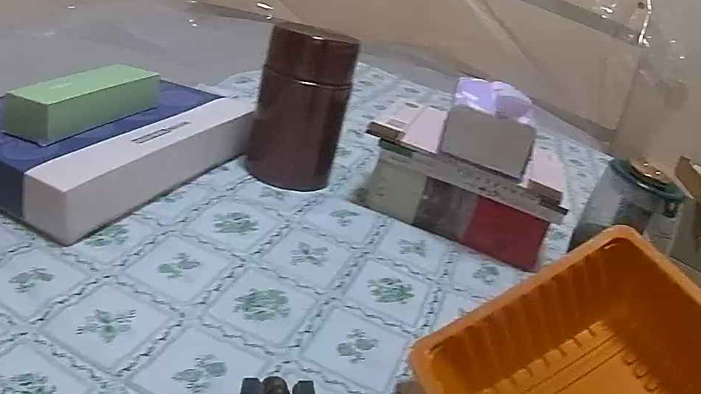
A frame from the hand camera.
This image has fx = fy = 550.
- When the orange ribbed tray @ <610, 335> is moved to the dark brown canister, does it go right or left in the photo?
[1] right [2] left
- 2
- The orange ribbed tray @ <610, 335> stays put; to reach it, must the dark brown canister move farther from the camera or closer to it?
[1] farther [2] closer
- 2
- Quick one: the dark brown canister narrower than 5cm?
[1] Yes [2] No
- 2
- Picture-wise, does getting the dark brown canister to the orange ribbed tray @ <610, 335> require moving it down or up?
[1] up [2] down
- 2
